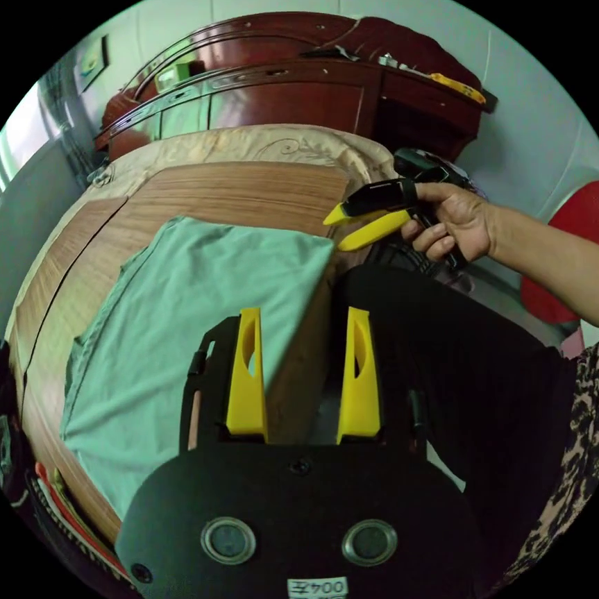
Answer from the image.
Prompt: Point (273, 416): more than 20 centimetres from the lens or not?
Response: yes

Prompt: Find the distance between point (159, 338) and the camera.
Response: 29.0 centimetres

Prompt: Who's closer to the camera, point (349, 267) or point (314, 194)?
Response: point (349, 267)

